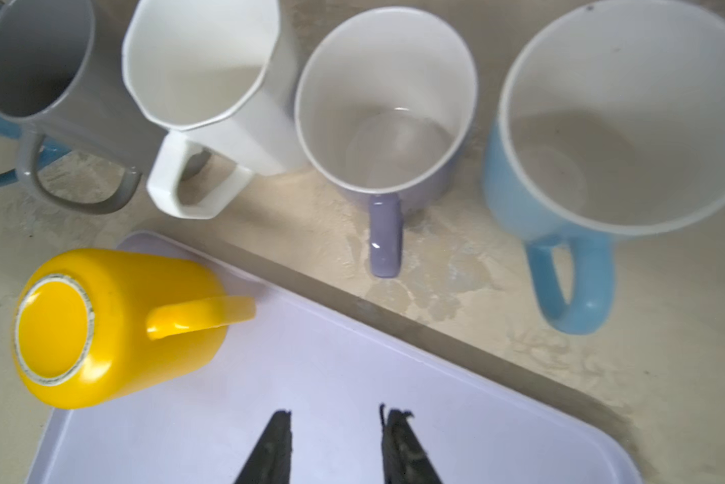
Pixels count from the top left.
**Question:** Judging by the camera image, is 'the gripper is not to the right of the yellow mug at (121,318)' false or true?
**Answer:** false

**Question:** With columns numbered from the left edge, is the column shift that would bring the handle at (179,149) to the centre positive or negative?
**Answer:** positive

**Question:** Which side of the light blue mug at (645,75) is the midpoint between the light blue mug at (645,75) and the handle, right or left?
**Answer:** left

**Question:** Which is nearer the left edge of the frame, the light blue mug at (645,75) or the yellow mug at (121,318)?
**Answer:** the yellow mug

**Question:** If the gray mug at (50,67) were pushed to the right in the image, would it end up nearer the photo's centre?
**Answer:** yes

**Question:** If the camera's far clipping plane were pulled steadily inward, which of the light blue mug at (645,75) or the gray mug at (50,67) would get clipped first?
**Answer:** the gray mug

